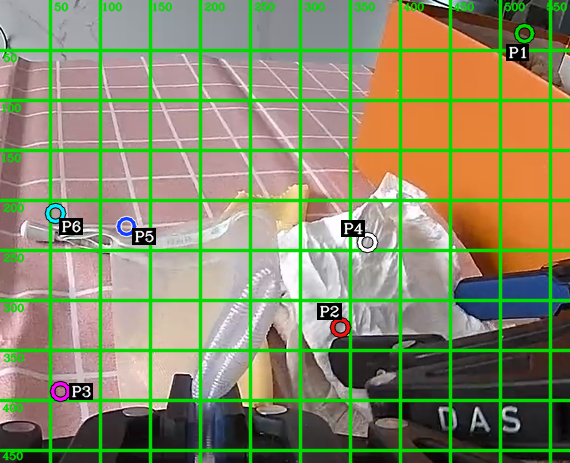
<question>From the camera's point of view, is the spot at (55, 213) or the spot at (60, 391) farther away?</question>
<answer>The spot at (55, 213)</answer>
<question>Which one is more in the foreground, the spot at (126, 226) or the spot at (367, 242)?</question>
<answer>The spot at (367, 242)</answer>
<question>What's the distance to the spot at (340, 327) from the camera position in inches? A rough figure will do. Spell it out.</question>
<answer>Seven inches</answer>
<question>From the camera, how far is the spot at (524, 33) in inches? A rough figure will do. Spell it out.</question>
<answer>Fifteen inches</answer>
